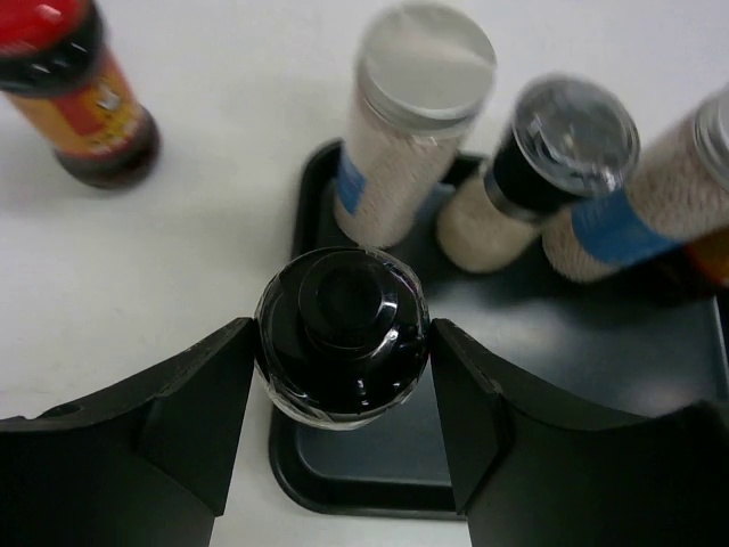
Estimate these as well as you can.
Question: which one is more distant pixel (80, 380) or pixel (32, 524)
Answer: Pixel (80, 380).

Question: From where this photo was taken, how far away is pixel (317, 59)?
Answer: 355 millimeters.

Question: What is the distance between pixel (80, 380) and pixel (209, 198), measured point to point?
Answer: 141 millimeters.

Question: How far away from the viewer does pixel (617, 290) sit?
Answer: 332 millimeters.

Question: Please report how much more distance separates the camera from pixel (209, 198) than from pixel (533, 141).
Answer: 111 millimeters.

